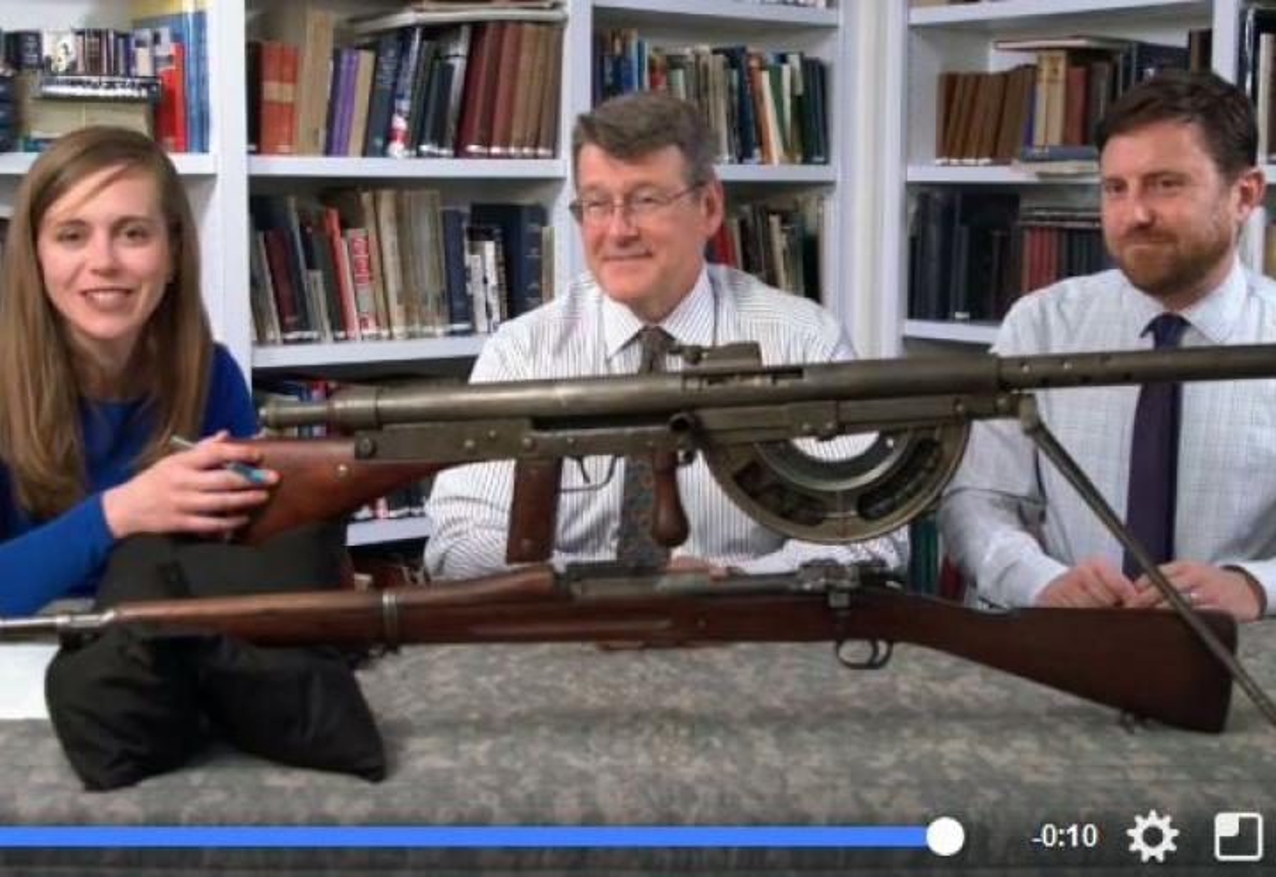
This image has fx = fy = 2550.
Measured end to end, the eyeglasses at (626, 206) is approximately 0.16 meters.
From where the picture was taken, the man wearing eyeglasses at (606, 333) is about 3.07 meters away.
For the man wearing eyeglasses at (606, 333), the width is 0.54 meters.
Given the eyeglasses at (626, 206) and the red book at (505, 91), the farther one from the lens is the red book.
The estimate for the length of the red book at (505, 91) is 0.23 meters.
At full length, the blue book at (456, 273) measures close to 0.21 meters.
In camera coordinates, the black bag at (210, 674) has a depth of 2.15 meters.
